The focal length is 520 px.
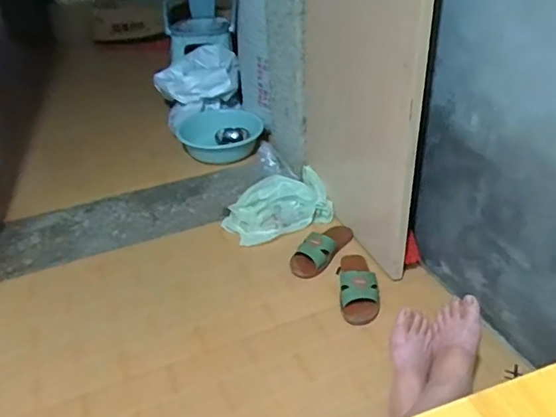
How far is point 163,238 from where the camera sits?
1414 mm

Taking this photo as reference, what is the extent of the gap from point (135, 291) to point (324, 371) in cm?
51.6

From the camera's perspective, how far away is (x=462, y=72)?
1.007m

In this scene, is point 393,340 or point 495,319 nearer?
point 393,340

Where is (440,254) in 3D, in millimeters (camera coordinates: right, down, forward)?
(387, 110, 1242)

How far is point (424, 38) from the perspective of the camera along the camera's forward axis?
935 millimetres

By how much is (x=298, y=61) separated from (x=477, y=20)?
1.820ft

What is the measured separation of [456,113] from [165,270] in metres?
0.778

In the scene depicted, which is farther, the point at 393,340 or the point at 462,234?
the point at 462,234

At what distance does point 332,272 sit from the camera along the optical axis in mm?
1259

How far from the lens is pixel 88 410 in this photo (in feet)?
3.215

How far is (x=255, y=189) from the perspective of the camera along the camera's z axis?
1510mm

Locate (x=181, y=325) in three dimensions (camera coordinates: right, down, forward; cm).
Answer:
(-22.4, 27.0, 121.3)

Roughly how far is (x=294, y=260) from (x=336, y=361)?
316mm

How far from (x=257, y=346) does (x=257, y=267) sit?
25.7cm

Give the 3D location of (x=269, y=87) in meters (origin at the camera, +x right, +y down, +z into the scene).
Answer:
(-0.029, -0.397, 1.720)

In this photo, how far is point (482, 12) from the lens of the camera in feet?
3.057

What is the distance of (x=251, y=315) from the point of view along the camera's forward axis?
120.1cm

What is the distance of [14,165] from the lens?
1.715m

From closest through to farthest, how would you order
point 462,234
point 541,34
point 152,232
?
point 541,34
point 462,234
point 152,232

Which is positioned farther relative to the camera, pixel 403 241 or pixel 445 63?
pixel 403 241

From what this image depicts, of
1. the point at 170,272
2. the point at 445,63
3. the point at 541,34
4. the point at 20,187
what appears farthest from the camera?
the point at 20,187

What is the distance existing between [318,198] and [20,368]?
2.725ft
